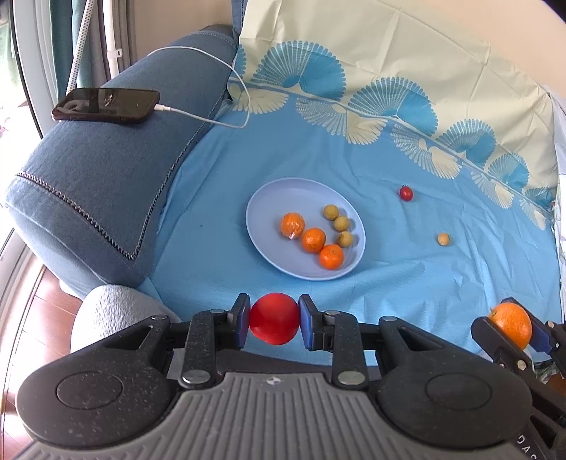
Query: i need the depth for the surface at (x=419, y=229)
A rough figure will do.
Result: ~19 inches
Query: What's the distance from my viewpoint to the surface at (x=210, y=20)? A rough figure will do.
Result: ~26 inches
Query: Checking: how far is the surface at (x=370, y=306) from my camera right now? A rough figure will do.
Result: ~15 inches
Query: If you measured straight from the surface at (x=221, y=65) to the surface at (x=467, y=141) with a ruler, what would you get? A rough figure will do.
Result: ~29 inches
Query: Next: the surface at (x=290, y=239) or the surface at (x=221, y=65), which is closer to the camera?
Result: the surface at (x=290, y=239)
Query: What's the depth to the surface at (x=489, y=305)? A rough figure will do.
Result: ~16 inches
